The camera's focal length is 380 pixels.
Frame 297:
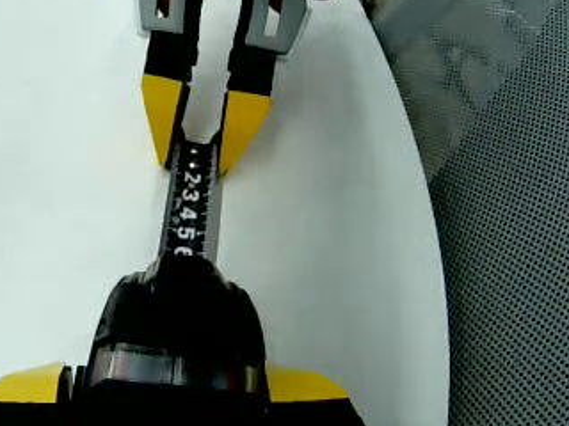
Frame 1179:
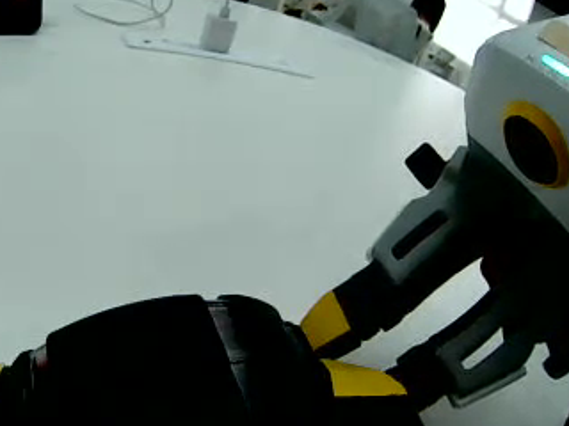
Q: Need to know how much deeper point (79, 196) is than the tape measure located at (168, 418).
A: With the tape measure located at (168, 418) set to zero depth, point (79, 196) sits at 12.6 cm.
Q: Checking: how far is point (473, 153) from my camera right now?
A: The range from the camera to point (473, 153) is 14.7 cm.
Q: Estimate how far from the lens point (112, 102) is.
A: In camera coordinates, point (112, 102) has a depth of 28.6 cm.
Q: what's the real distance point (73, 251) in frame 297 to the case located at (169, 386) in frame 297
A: The real-world distance between point (73, 251) in frame 297 and the case located at (169, 386) in frame 297 is approximately 11.3 cm.
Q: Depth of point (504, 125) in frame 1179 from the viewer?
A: The range from the camera to point (504, 125) in frame 1179 is 10.9 cm.
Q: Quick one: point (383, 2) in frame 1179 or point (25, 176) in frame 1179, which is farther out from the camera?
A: Comparing how far point (25, 176) in frame 1179 and point (383, 2) in frame 1179 are from the camera, the farther is point (383, 2) in frame 1179.
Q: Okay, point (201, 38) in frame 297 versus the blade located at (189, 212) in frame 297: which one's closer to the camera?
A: Of point (201, 38) in frame 297 and the blade located at (189, 212) in frame 297, the camera is closer to the blade located at (189, 212) in frame 297.
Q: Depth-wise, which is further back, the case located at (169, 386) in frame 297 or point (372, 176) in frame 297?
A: Given the case located at (169, 386) in frame 297 and point (372, 176) in frame 297, the farther one from the lens is point (372, 176) in frame 297.
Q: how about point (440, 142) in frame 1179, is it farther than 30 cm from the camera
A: Yes
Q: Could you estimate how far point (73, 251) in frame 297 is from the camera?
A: Point (73, 251) in frame 297 is at a depth of 15.8 cm.
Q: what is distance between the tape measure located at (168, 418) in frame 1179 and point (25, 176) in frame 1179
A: The straight-line distance between the tape measure located at (168, 418) in frame 1179 and point (25, 176) in frame 1179 is 18.5 cm.
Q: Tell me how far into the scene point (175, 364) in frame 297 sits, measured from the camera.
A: Judging by eye, point (175, 364) in frame 297 is 7.9 cm from the camera.
